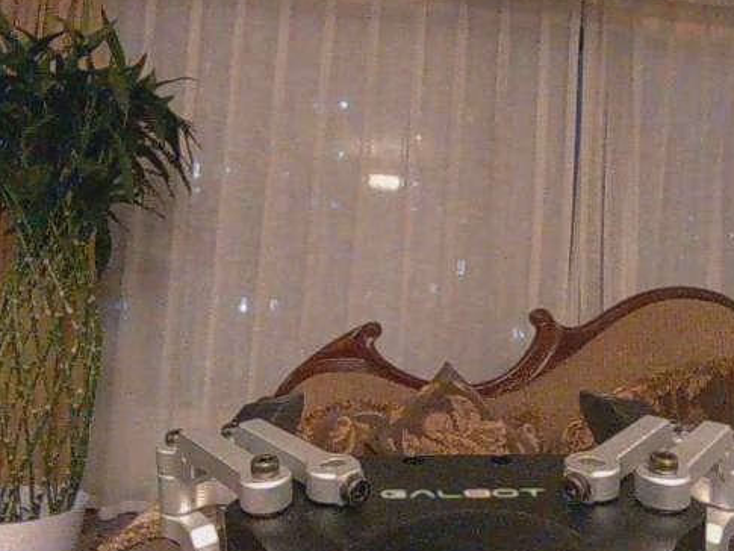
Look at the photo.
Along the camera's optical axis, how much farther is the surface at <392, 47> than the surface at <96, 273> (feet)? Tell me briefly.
My estimate is 2.0 ft.
